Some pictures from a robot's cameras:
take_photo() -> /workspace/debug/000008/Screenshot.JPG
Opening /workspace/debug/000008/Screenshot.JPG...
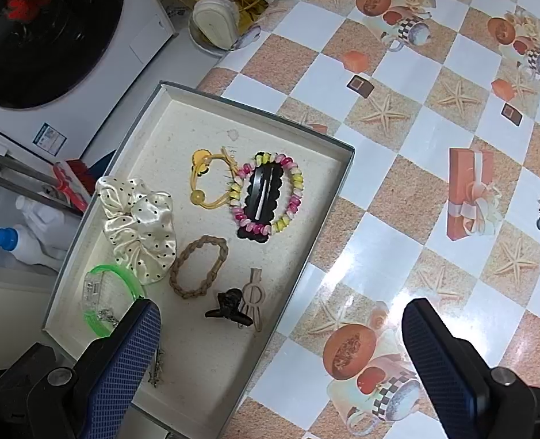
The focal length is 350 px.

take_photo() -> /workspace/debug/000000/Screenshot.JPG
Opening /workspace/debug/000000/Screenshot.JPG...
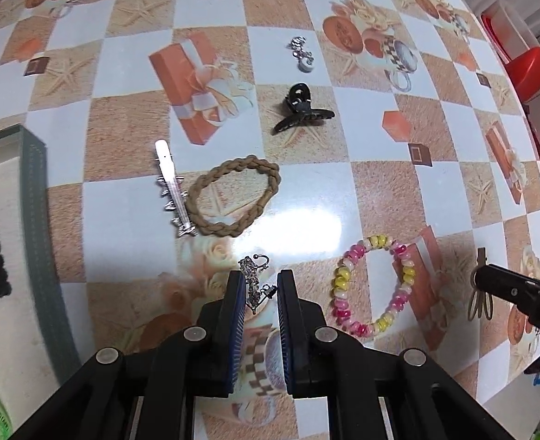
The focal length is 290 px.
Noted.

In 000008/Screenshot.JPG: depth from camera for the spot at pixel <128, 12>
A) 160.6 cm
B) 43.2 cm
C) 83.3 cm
C)
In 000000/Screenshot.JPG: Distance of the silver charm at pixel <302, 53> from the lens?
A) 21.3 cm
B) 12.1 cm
A)
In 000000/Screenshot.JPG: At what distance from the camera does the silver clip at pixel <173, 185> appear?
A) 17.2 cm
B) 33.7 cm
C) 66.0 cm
A)
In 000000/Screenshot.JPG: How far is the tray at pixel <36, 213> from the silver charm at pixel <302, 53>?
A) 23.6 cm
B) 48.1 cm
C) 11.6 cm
A)
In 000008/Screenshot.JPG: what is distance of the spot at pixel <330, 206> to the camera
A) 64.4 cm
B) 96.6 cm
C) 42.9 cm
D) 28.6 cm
D)
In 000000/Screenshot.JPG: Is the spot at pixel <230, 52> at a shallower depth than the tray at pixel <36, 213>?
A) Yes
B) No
B)
